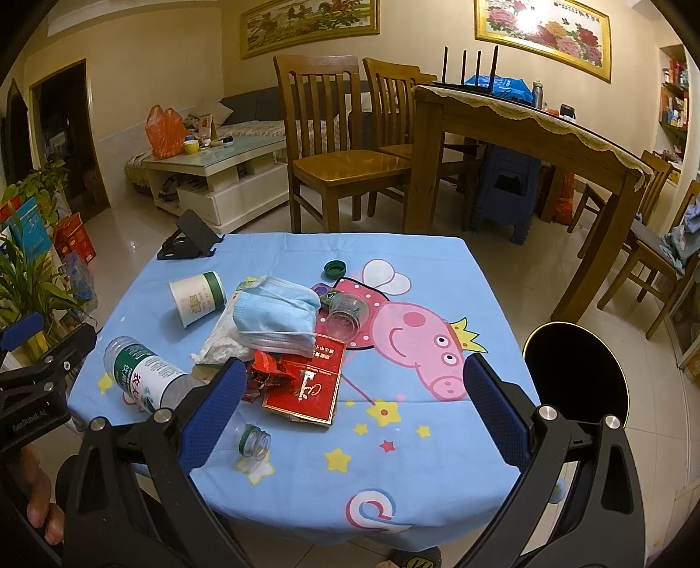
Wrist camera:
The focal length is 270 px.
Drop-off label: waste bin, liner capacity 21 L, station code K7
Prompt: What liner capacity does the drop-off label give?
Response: 21 L

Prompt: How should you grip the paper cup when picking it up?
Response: Gently, so it doesn't get crushed.

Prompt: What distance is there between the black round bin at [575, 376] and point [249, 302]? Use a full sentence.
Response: The Euclidean distance from the black round bin at [575, 376] to point [249, 302] measures 57 centimetres.

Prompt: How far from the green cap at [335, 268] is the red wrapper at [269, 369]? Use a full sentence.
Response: Measured point to point, the red wrapper at [269, 369] and the green cap at [335, 268] are 22 centimetres apart.

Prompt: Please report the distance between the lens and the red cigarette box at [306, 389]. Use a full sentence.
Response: Relative to the camera, the red cigarette box at [306, 389] sits at a depth of 24 centimetres.

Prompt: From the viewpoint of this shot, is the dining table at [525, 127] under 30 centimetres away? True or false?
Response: false

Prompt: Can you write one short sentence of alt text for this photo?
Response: Two gripper arms reach over a cartoon tablecloth scattered with litter in a home with wooden chairs.

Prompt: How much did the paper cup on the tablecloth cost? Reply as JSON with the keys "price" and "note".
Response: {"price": null, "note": "The photo doesn't show what the cup cost."}

